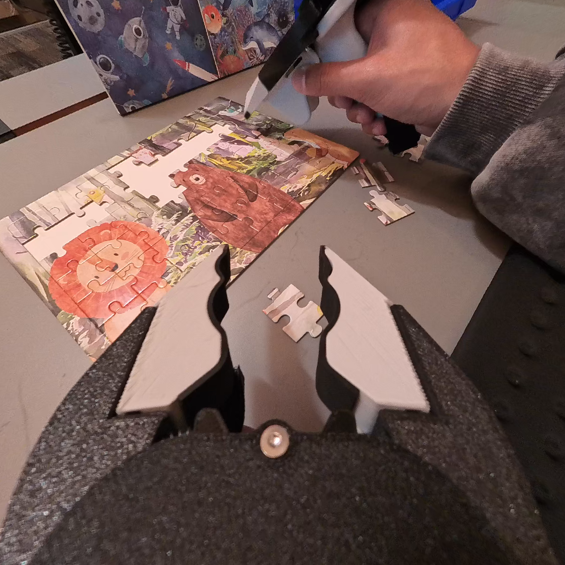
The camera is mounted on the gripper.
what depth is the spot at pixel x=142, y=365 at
0.071 m
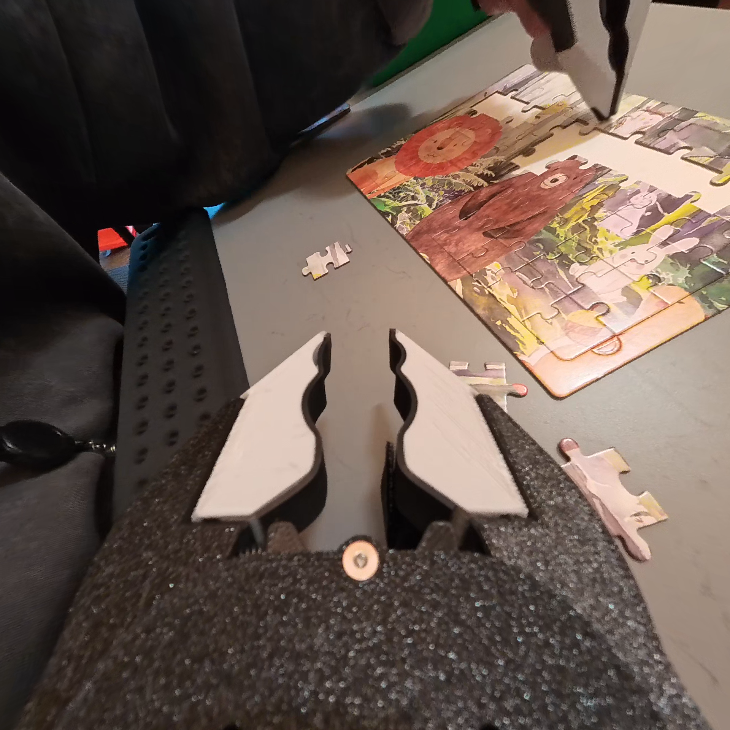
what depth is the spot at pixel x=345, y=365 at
0.208 m
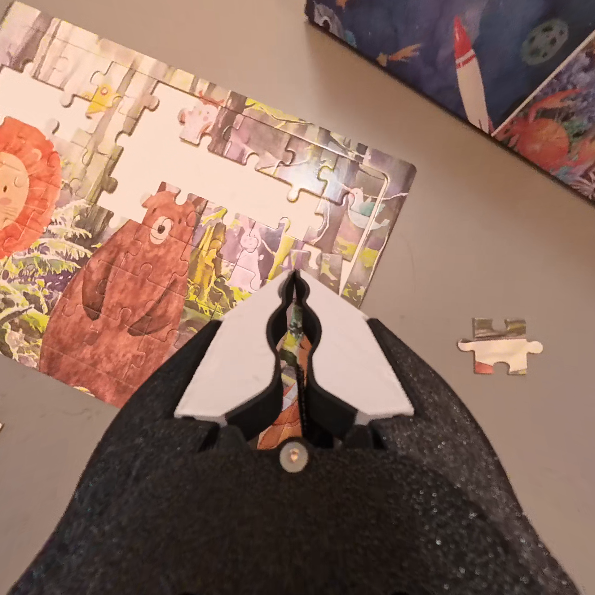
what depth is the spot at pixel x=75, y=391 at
0.155 m
